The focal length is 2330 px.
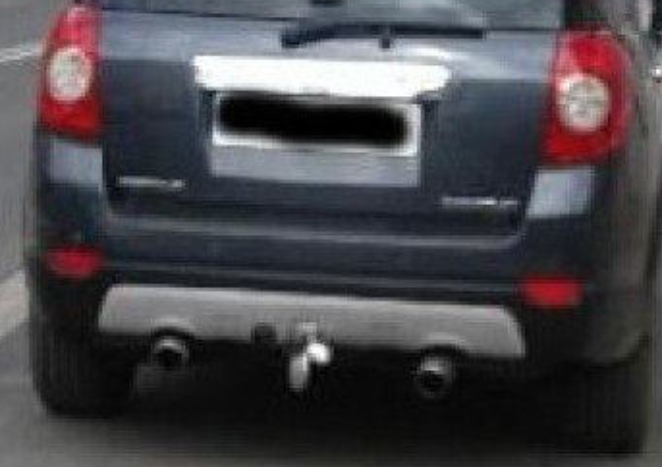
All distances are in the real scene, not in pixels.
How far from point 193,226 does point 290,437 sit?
3.40 ft

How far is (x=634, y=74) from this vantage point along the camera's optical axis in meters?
6.82

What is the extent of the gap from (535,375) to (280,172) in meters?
0.91

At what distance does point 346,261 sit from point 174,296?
1.60 feet

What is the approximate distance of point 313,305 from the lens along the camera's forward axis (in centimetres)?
628

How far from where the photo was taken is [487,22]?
6378 millimetres

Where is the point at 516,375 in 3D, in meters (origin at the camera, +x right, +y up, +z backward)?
(0.51, -0.39, -6.43)

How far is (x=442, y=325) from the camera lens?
20.5ft

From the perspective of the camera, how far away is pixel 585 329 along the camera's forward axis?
6357 mm

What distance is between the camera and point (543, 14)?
641cm

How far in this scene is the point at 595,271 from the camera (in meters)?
6.35

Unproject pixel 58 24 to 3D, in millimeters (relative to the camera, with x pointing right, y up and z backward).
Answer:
(-773, 594, -6604)

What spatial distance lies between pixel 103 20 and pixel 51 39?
18cm

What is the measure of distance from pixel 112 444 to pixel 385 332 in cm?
107

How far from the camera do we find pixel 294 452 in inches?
273

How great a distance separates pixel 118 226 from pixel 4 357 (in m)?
1.87

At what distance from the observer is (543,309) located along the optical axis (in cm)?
628

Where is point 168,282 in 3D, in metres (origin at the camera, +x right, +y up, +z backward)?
(-0.44, -0.13, -6.36)
